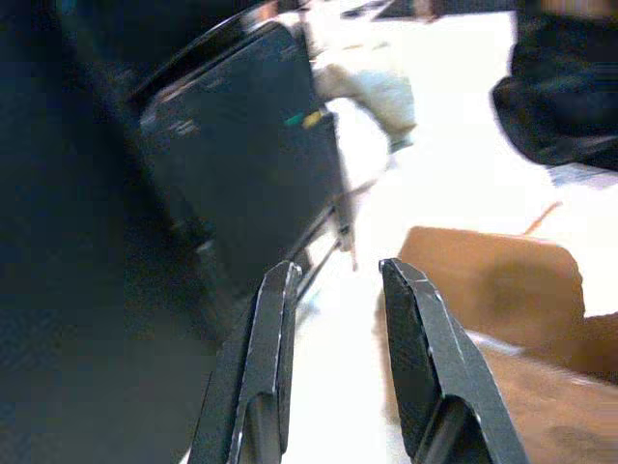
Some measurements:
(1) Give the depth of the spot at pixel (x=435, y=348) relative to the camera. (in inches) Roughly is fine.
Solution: 3 inches
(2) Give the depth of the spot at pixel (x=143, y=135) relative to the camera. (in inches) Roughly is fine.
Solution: 20 inches
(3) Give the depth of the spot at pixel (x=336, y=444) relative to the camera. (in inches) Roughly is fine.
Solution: 32 inches
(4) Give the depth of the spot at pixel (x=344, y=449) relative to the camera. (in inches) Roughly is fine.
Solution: 32 inches
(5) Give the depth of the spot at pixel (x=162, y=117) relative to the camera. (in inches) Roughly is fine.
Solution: 20 inches
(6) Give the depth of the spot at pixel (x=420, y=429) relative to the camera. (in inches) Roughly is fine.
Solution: 3 inches
